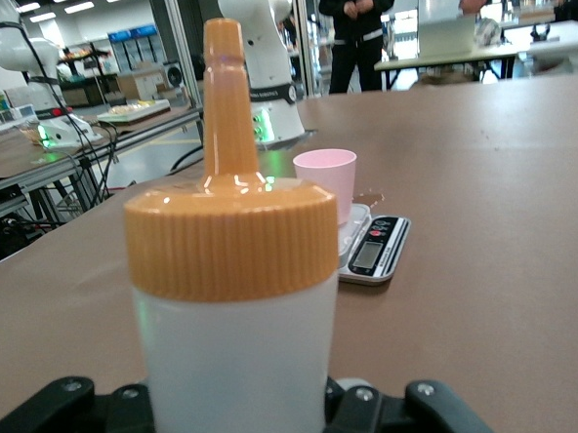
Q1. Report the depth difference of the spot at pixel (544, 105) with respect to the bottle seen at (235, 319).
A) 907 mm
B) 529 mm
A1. A

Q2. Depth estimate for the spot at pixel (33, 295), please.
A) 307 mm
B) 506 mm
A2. B

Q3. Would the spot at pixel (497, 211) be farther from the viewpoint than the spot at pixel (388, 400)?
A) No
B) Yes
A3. B

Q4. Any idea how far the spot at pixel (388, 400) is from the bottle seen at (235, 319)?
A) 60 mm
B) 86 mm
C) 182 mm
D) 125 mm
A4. A

